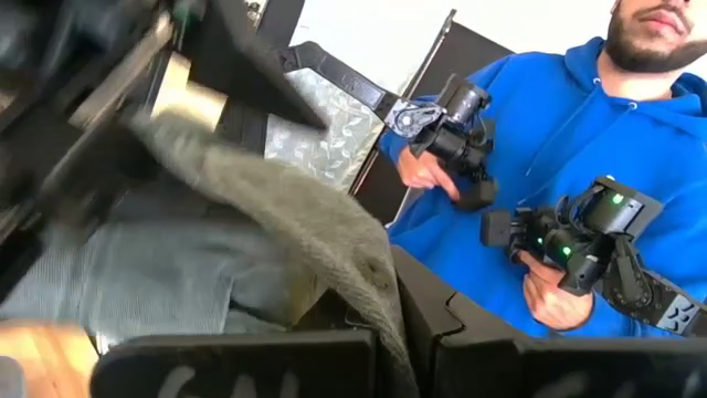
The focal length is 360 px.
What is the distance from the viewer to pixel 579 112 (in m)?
0.67

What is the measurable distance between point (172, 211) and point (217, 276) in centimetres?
2.8

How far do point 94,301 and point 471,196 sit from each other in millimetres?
643

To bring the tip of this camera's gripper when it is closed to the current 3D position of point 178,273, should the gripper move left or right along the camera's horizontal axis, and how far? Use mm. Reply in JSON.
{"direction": "left", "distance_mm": 73}

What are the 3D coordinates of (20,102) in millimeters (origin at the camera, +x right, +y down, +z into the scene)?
(-107, -32, 113)

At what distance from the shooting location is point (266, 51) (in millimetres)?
165

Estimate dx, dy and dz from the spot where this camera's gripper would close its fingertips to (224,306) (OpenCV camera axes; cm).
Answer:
(-5.5, 1.7, 1.2)

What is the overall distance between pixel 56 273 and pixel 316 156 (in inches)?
91.72

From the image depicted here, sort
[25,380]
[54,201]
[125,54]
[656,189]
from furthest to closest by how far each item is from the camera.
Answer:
[656,189] > [25,380] > [125,54] > [54,201]

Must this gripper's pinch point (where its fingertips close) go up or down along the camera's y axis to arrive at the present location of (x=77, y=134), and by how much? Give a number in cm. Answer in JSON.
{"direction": "up", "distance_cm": 4.1}

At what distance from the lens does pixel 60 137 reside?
112 millimetres

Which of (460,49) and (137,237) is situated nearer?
(137,237)

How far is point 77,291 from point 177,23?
0.12 m

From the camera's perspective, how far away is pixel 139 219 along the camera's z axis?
129 millimetres

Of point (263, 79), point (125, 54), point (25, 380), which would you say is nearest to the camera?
point (125, 54)

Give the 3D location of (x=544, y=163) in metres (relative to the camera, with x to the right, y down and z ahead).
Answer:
(0.355, -0.073, 0.672)

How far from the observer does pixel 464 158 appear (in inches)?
26.09

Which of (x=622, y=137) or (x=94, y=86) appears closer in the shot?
(x=94, y=86)

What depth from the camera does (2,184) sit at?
0.336 feet

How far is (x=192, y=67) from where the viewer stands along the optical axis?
17.4 cm

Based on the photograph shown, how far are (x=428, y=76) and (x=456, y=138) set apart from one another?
155.6 cm

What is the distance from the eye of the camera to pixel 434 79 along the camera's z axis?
2.05m

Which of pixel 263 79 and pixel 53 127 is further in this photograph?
pixel 263 79

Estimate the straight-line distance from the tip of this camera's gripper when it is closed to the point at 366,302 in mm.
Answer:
40

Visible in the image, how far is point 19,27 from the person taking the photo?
110 mm

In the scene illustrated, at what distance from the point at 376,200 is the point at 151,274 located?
2.06 m

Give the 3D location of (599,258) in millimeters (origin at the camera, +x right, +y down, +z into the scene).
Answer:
(329, 76, 480)
